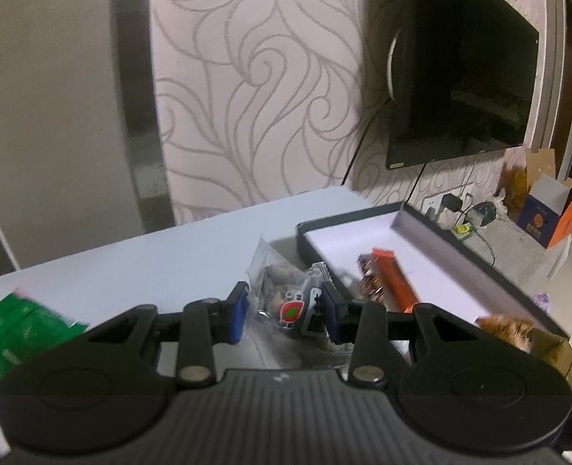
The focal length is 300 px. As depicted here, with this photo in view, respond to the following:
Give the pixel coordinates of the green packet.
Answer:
(19, 330)

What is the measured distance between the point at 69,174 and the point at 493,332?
22.57 inches

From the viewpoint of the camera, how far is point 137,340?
73 mm

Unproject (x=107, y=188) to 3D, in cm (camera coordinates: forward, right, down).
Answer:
(40.3, -28.1, -6.7)

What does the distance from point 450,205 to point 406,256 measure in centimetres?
70.7

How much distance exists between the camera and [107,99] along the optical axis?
0.335 metres

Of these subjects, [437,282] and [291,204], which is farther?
[291,204]

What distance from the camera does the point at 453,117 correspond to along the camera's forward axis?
64.2 cm

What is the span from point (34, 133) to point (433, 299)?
580 millimetres

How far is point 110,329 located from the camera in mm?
79

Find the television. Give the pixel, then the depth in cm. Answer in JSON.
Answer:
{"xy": [461, 87], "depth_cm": 60.0}

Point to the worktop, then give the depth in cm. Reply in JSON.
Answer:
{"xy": [182, 242], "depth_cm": 38.4}

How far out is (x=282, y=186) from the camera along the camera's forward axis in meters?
0.624

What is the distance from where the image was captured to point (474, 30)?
0.518 metres

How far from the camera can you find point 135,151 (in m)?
0.390

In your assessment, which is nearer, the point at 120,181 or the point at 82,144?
the point at 82,144

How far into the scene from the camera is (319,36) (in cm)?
47.7

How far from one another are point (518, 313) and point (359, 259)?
20.2 cm

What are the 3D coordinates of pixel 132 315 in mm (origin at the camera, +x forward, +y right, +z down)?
(86, -51, 28)

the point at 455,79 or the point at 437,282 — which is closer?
the point at 437,282
